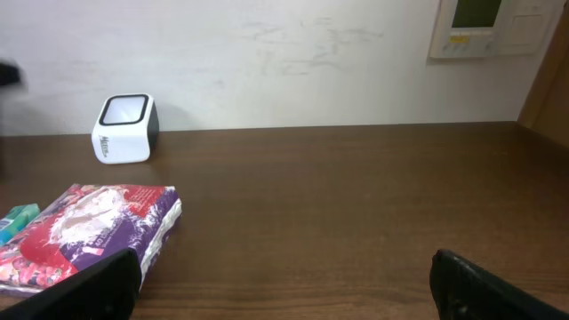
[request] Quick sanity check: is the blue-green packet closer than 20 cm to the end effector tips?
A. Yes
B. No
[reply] B
